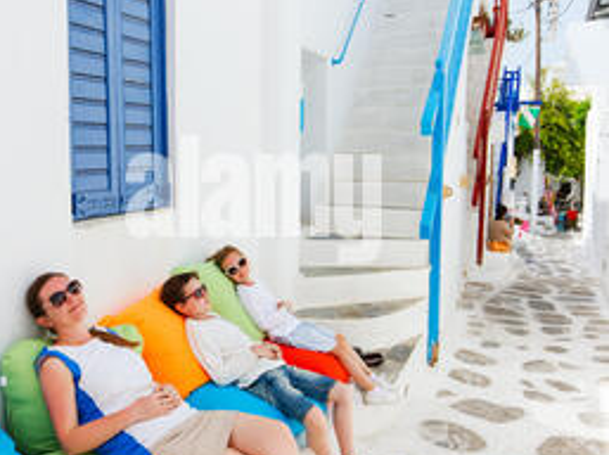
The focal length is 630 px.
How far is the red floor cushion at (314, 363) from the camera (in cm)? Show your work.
Opposite edges: (280, 350), (347, 371)
Real size ≈ 35.3 cm
Size in pixels = √((347 − 280)² + (371 − 350)²) = 70 px
Depth = focal length × real size ÷ size in pixels = 630 × 35.3 ÷ 70 = 317.7 cm
